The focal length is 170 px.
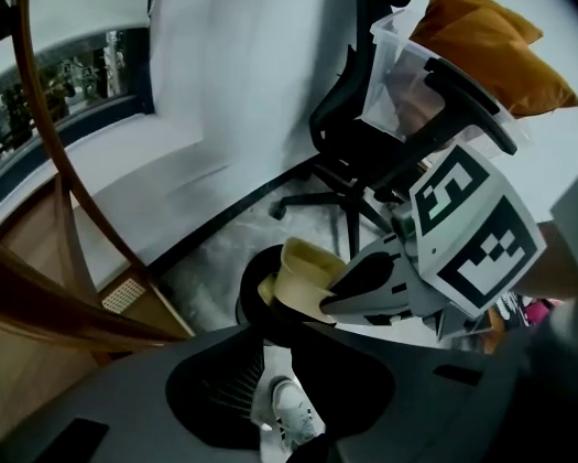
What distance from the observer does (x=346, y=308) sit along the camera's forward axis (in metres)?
0.15

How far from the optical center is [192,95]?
24.7 cm

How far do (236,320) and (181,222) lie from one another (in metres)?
0.35

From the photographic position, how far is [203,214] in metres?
0.48

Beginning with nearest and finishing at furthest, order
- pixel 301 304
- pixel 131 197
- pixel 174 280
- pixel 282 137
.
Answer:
pixel 301 304 → pixel 131 197 → pixel 174 280 → pixel 282 137

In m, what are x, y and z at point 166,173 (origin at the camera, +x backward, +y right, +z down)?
(-0.278, -0.243, -0.120)

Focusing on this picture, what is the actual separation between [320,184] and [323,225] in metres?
0.33

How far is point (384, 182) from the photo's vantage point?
0.41 metres

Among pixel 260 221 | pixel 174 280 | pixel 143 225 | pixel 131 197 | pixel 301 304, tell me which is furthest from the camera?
pixel 260 221

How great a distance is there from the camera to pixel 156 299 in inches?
14.64

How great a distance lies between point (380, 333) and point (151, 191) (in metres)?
0.90

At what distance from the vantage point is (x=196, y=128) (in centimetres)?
29.5

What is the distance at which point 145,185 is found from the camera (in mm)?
248

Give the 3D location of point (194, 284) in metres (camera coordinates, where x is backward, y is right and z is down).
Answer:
(-0.492, -0.318, 0.179)

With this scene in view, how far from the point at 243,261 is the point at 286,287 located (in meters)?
0.44

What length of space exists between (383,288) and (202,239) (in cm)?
59.9

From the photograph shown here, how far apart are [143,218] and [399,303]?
439mm

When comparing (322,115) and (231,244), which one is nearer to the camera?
(322,115)

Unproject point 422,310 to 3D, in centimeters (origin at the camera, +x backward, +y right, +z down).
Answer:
(-8.7, 8.9, 5.0)

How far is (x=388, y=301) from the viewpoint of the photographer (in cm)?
11.3

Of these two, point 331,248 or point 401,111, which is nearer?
point 401,111

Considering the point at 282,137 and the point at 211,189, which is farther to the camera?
the point at 282,137

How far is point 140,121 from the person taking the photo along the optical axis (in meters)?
0.30
